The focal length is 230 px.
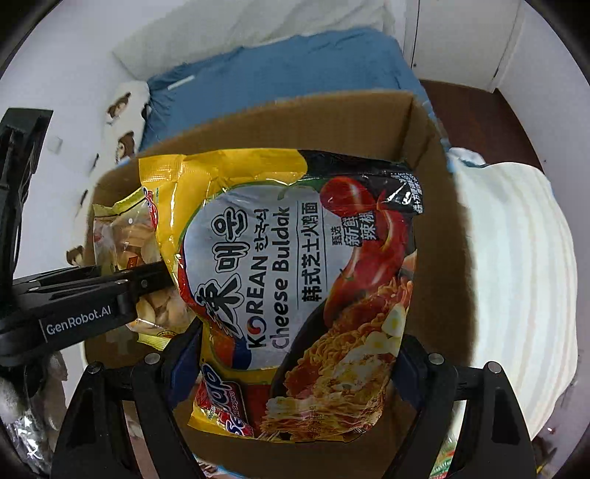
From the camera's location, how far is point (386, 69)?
587 millimetres

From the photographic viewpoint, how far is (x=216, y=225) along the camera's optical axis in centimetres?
8.2

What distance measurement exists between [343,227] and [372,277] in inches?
0.79

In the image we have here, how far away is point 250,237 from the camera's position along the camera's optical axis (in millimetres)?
81

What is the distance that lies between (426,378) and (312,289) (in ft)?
0.17

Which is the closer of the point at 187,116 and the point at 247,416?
the point at 247,416

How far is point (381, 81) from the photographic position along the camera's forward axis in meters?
0.58

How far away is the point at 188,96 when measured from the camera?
83.7 cm

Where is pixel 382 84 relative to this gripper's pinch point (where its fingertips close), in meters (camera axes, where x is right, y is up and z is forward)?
(0.302, 0.599, 0.452)

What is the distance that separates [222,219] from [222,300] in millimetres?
30

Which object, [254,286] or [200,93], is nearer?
[254,286]

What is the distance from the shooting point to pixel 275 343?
0.252 ft

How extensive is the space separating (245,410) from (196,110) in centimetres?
106.2

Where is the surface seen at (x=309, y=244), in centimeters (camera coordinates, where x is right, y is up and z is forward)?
(0.5, 0.2, 7.7)

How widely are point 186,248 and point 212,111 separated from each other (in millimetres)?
924

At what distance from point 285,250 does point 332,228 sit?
0.059 ft

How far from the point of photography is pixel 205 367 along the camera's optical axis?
82 mm

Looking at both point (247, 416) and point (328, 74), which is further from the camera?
point (328, 74)

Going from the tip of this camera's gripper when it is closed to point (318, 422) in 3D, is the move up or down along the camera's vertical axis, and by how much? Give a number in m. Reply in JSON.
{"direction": "down", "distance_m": 0.041}

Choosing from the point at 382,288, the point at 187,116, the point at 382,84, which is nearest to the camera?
the point at 382,288

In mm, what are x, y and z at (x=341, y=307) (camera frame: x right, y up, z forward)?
(16, -20, 74)

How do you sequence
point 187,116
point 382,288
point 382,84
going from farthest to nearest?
point 187,116 > point 382,84 > point 382,288

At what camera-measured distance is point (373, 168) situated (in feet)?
0.27

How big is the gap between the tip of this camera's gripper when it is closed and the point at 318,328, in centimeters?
5.5

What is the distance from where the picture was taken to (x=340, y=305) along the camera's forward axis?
2.91 inches

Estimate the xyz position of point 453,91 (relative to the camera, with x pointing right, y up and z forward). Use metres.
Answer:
(1.146, 1.130, 1.015)

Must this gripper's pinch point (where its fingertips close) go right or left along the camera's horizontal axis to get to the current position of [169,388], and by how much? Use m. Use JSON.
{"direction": "left", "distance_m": 0.042}
